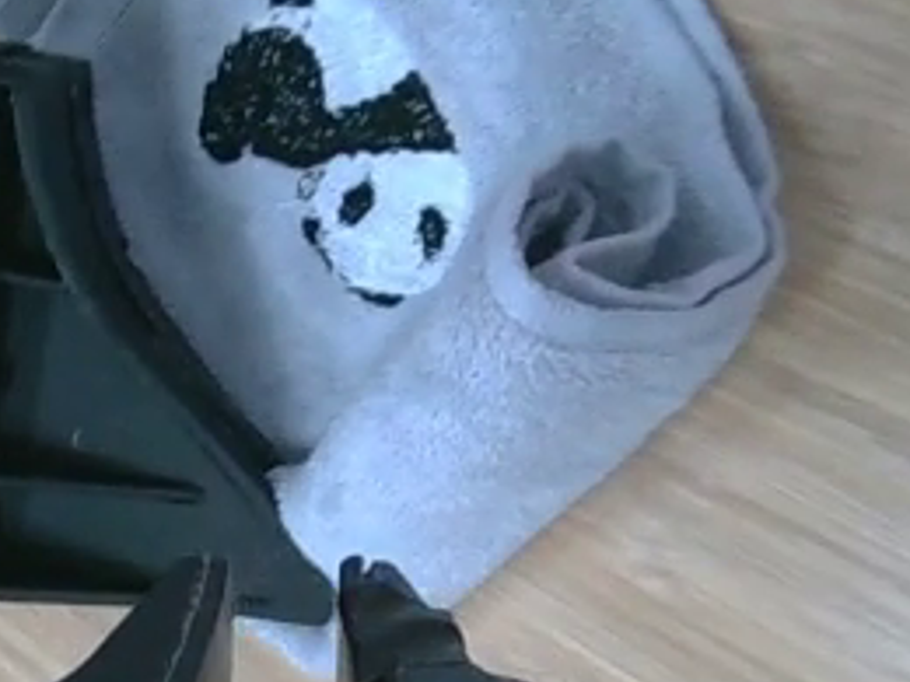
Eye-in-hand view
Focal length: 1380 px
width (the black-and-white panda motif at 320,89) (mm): 35
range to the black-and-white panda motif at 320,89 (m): 0.26
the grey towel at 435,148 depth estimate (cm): 25
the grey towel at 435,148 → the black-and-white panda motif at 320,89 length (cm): 3
